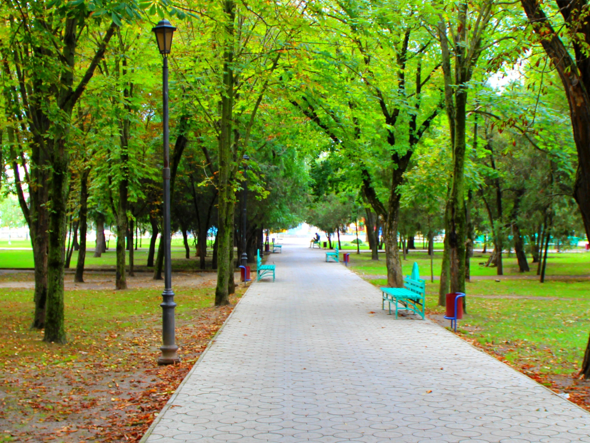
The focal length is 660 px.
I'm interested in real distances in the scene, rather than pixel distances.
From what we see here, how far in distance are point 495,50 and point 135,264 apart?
38.4 m

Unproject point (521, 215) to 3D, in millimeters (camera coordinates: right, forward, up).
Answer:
(10855, 30823, 309)

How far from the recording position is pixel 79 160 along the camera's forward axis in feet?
83.5

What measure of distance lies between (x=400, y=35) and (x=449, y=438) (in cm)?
1552

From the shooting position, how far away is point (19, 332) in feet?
43.3

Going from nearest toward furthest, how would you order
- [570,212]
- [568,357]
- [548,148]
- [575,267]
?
1. [568,357]
2. [548,148]
3. [570,212]
4. [575,267]

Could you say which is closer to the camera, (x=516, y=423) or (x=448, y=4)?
(x=516, y=423)

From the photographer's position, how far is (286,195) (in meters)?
35.9

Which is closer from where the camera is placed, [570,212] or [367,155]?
[367,155]

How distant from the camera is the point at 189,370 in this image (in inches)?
381

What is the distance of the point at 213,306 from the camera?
1887 cm

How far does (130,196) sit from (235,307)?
10934 mm

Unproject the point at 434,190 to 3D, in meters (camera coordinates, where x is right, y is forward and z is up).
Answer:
(4.79, 22.12, 1.06)

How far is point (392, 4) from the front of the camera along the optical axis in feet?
53.3

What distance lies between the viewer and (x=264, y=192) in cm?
2433

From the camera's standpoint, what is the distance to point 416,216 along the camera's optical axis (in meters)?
39.8

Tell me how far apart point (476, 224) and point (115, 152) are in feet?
81.4

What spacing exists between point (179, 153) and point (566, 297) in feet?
51.1

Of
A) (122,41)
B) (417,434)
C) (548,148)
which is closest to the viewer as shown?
(417,434)

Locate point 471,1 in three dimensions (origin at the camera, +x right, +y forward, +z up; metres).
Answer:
(2.98, 10.72, 3.71)

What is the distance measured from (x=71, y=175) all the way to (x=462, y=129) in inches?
687

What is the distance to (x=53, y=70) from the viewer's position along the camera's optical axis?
403 inches

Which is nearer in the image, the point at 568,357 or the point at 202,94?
the point at 568,357
